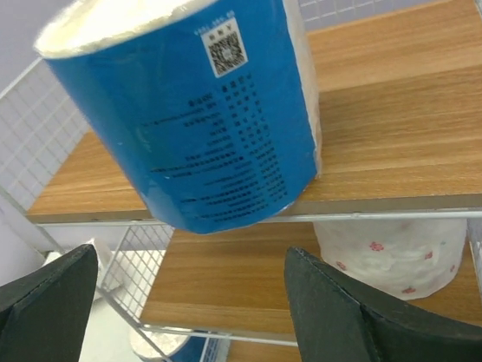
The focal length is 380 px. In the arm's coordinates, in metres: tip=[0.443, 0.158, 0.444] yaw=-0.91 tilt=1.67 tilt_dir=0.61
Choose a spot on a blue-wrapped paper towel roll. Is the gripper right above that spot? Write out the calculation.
Blue-wrapped paper towel roll: pixel (185, 73)
Where the gripper would land: (212, 288)
Gap right in the image ≈ 0.022 m, ignoring height (the point only appears left of the landing spot because of the viewpoint)
Gap up in the image ≈ 0.030 m
Image right, in the arm's axes = (cos(yaw), sin(yaw)) = (cos(-0.91), sin(-0.91)) = (0.614, -0.790)
Image up, in the arm's axes = (-sin(yaw), cos(yaw)) = (0.790, 0.614)
Move = gap right × image right + gap up × image up = 0.022 × (0.614, -0.790) + 0.030 × (0.790, 0.614) = (0.037, 0.001) m
Target = tip + move = (0.443, 0.158) + (0.037, 0.001) = (0.480, 0.159) m
Length of the move = √(0.037² + 0.001²) = 0.037 m
Lined up (within 0.02 m)? 0.037 ≥ 0.02, so no
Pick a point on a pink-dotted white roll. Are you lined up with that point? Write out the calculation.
Pink-dotted white roll: pixel (400, 255)
Where the gripper would land: (212, 288)
Gap right in the image ≈ 0.098 m
Gap up in the image ≈ 0.062 m
Image right, in the arm's axes = (cos(yaw), sin(yaw)) = (cos(-0.91), sin(-0.91)) = (0.614, -0.790)
Image up, in the arm's axes = (-sin(yaw), cos(yaw)) = (0.790, 0.614)
Move = gap right × image right + gap up × image up = 0.098 × (0.614, -0.790) + 0.062 × (0.790, 0.614) = (0.109, -0.039) m
Target = tip + move = (0.443, 0.158) + (0.109, -0.039) = (0.552, 0.119) m
Length of the move = √(0.109² + (-0.039)²) = 0.116 m
Lined up (within 0.02 m)? 0.116 ≥ 0.02, so no
